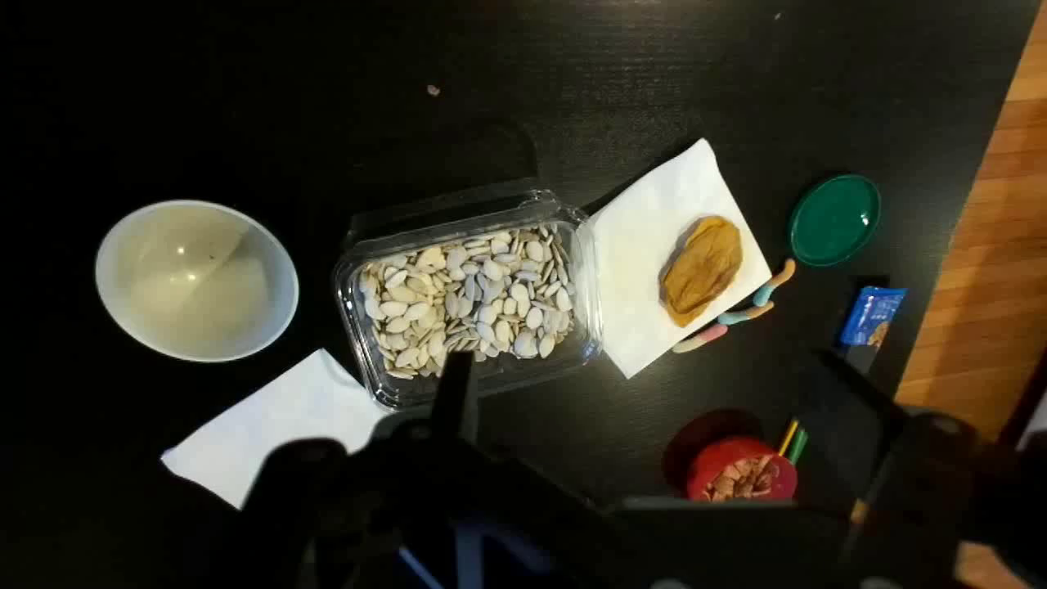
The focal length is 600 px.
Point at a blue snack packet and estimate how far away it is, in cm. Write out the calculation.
Location: (873, 309)
Edges: (858, 344), (884, 288)
Size in pixels = √((884 − 858)² + (344 − 288)²) = 62 px
True size ≈ 6.3 cm
Distance = focal length × true size / size in pixels = 600 × 6.3 / 62 = 61.0 cm
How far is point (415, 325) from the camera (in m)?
0.450
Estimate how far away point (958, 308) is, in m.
1.893
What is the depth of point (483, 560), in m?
0.098
